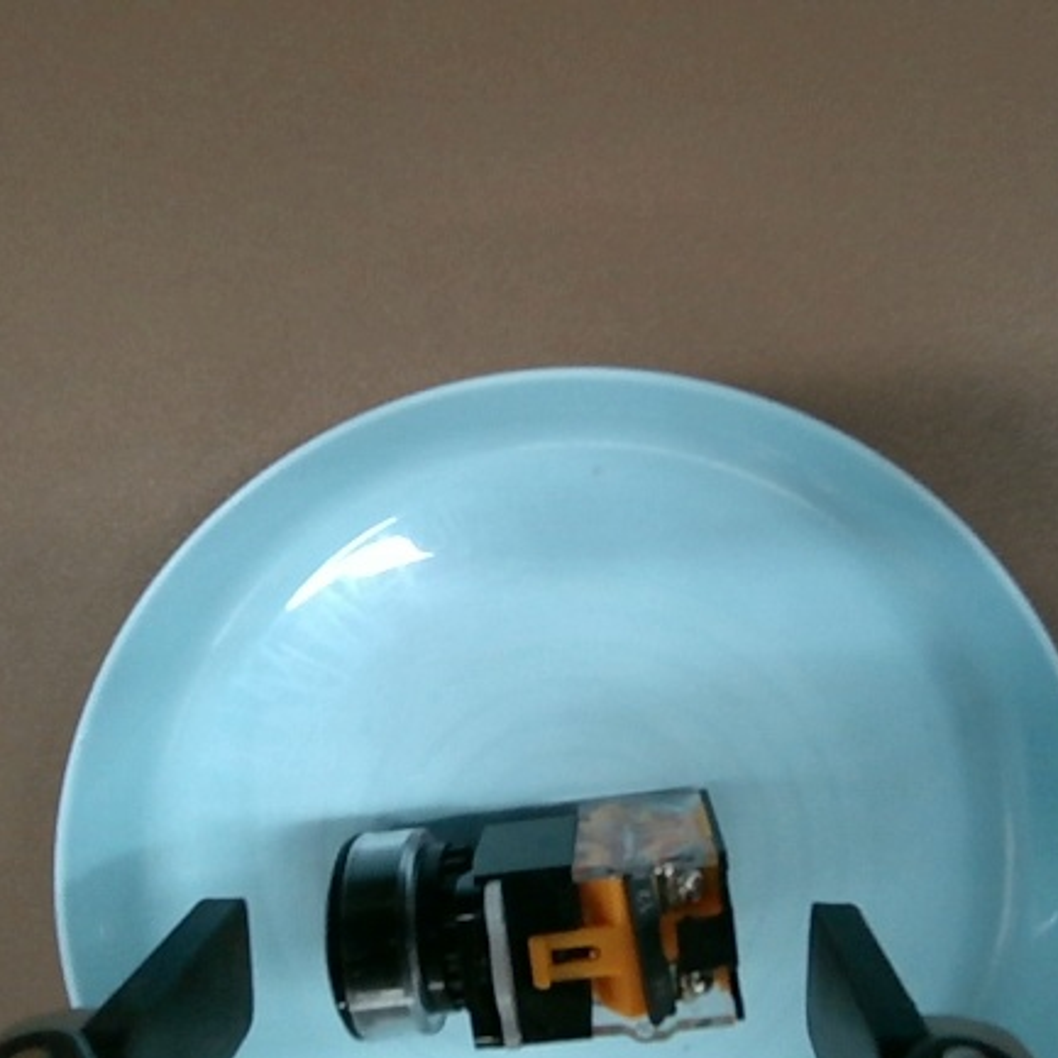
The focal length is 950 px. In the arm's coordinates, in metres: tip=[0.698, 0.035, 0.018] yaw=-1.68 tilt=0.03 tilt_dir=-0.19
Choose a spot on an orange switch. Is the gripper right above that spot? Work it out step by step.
Orange switch: pixel (536, 946)
Spot straight below the gripper: (529, 955)
Gap right in the image ≈ 0.002 m
Gap up in the image ≈ 0.007 m
Image right, in the arm's axes = (cos(yaw), sin(yaw)) = (cos(-1.68), sin(-1.68)) = (-0.109, -0.994)
Image up, in the arm's axes = (-sin(yaw), cos(yaw)) = (0.994, -0.109)
Move = gap right × image right + gap up × image up = 0.002 × (-0.109, -0.994) + 0.007 × (0.994, -0.109) = (0.007, -0.003) m
New position = tip + move = (0.698, 0.035) + (0.007, -0.003) = (0.705, 0.032) m
Distance to move = √(0.007² + (-0.003)²) = 0.008 m
Lined up (within 0.02 m)? 0.008 < 0.02, so yes
